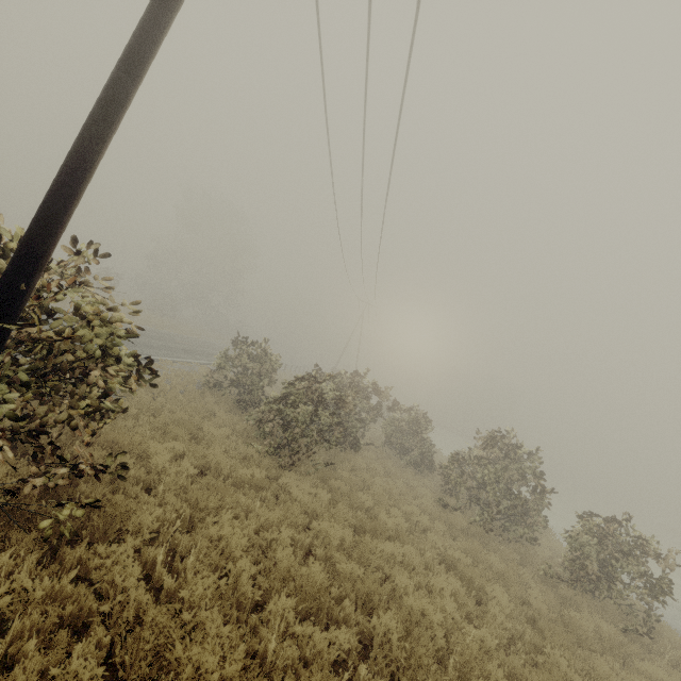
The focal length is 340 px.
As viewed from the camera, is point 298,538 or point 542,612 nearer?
point 298,538

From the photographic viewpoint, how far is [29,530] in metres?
4.61

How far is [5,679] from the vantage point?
111 inches

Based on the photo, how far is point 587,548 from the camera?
31.0 feet

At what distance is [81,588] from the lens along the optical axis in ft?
12.3

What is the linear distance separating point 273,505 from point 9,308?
19.4 feet

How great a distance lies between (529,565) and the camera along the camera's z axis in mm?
10750

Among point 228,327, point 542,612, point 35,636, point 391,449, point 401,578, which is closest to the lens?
point 35,636

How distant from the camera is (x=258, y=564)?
5875mm

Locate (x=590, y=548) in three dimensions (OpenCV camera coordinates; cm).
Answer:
(692, 577, 945)

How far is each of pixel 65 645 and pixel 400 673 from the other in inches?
155

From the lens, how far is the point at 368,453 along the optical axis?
15164mm

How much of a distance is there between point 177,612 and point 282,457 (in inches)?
229

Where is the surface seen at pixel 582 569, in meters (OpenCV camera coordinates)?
(6.35, 6.02, 8.94)

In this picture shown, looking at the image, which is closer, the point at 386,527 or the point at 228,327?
the point at 386,527

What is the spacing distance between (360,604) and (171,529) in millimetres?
3253

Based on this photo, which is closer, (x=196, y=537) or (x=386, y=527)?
(x=196, y=537)

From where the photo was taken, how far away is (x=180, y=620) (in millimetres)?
3771

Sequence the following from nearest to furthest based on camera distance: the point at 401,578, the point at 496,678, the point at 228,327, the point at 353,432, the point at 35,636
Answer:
the point at 35,636, the point at 496,678, the point at 401,578, the point at 353,432, the point at 228,327

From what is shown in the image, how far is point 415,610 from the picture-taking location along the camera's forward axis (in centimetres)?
554

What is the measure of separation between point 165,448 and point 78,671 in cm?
532
